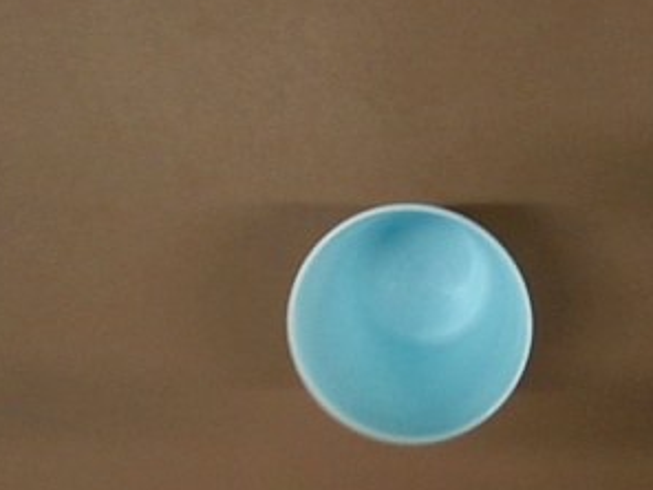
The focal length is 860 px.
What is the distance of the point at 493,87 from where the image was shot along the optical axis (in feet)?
1.084

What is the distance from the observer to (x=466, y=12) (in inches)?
12.92

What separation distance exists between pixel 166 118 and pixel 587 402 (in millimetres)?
203

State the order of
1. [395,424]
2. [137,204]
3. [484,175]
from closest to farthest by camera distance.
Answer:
[395,424] < [484,175] < [137,204]

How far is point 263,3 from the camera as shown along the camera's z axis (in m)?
0.341

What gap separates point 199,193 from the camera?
1.166 ft

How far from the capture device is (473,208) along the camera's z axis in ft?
1.110

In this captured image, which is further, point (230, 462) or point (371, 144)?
point (230, 462)

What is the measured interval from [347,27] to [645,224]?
0.137 metres

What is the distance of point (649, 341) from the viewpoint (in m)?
0.332

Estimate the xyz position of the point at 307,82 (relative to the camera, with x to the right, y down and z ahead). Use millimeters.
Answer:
(-6, -61, 342)

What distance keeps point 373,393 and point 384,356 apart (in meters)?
0.034

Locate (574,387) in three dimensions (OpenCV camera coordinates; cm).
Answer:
(10.2, 5.8, 34.0)

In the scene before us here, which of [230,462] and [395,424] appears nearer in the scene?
[395,424]

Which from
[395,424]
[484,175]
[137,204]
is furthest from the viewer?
[137,204]

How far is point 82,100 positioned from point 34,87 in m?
0.019

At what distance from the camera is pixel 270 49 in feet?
1.125

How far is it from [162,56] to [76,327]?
4.57 inches

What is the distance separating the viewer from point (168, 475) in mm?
376

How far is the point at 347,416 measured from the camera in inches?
10.84

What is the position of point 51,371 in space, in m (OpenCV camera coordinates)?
(-0.115, 0.055, 0.377)

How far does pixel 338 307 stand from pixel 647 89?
0.143 m

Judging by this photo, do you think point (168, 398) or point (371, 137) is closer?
point (371, 137)
